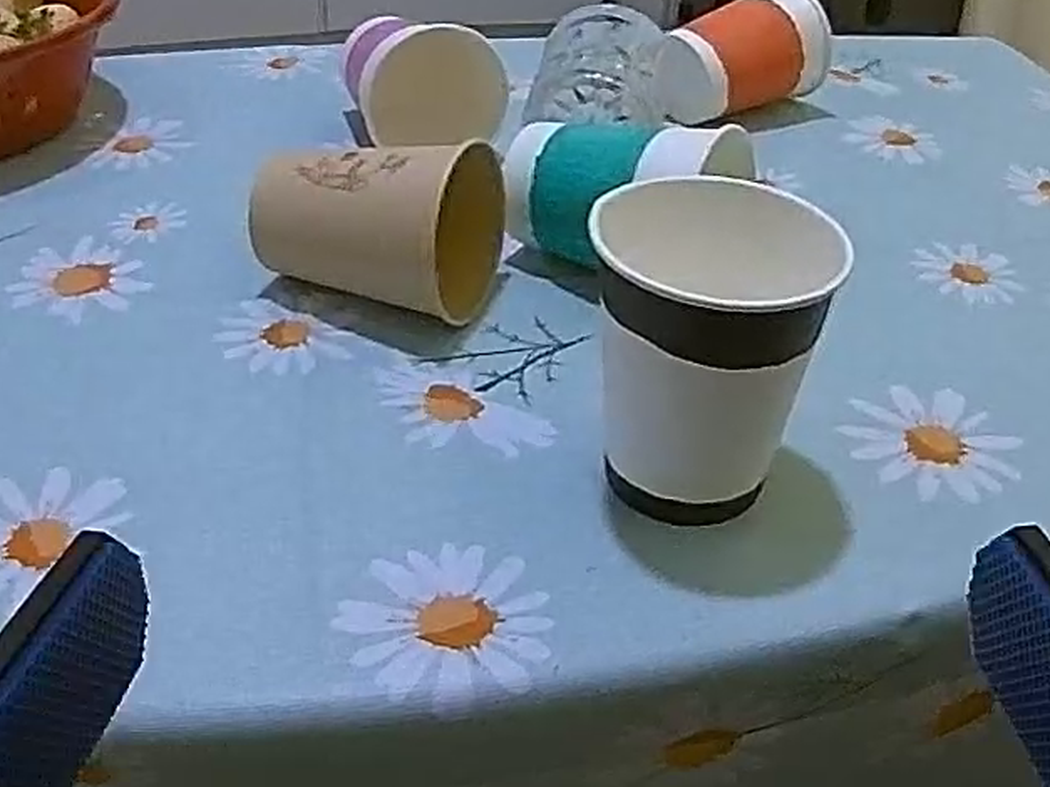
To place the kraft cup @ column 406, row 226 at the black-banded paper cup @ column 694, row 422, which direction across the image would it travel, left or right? right
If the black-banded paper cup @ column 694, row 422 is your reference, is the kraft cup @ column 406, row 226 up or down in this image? up
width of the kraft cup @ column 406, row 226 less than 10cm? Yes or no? yes
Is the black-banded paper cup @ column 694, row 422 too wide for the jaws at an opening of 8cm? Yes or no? no
